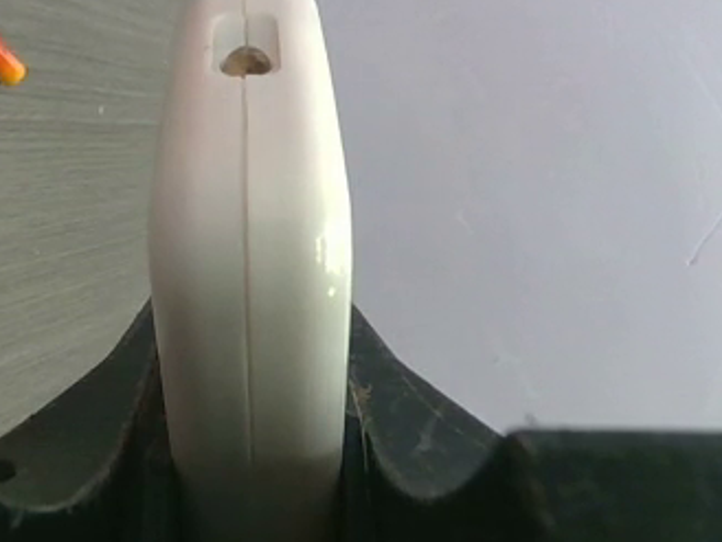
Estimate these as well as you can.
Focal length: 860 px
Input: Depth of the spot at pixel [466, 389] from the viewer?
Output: 0.773 m
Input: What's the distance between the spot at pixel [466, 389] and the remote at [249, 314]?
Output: 0.716 m
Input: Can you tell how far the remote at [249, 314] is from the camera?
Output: 0.071 m
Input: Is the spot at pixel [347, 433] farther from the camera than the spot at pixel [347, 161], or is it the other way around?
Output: the spot at pixel [347, 161]
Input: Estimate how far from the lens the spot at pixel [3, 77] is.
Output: 0.285 m
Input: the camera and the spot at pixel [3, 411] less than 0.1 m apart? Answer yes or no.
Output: no
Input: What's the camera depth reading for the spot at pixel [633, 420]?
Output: 0.756 m
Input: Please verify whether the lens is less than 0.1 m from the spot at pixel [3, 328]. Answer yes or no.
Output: no
